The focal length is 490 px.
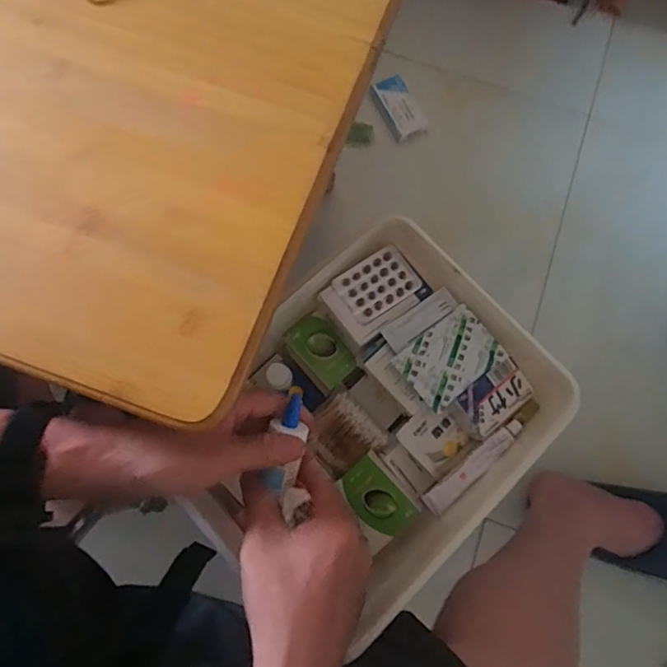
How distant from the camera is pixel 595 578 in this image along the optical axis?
0.852 metres

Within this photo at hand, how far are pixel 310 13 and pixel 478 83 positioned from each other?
2.654 ft

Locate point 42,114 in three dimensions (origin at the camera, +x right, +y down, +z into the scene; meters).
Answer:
(-0.198, -0.149, 0.334)

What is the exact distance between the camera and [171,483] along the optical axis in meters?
0.328

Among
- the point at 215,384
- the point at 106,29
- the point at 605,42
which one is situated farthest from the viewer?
the point at 605,42

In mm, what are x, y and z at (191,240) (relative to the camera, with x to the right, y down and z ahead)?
(-92, -60, 316)

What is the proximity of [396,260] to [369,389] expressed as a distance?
0.492 feet

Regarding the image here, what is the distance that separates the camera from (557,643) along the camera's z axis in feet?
1.553

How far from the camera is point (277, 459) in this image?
360 millimetres

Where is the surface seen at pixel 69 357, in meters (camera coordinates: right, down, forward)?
(-0.157, 0.014, 0.291)

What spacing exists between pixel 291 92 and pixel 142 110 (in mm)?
103

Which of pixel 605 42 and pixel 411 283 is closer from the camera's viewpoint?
pixel 411 283

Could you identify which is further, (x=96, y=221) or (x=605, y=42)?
(x=605, y=42)

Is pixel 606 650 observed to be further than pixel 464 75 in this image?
No

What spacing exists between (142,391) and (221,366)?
0.048 metres

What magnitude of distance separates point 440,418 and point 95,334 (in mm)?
338

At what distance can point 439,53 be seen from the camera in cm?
102.8

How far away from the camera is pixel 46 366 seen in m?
0.290

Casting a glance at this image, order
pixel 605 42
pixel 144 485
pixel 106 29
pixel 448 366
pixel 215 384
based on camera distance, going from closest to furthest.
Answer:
pixel 215 384, pixel 144 485, pixel 106 29, pixel 448 366, pixel 605 42

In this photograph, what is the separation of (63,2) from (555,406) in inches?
20.49

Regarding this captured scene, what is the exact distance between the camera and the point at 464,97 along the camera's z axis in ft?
3.396

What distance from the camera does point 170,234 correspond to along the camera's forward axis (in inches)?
12.46

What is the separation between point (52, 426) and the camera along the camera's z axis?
308 millimetres
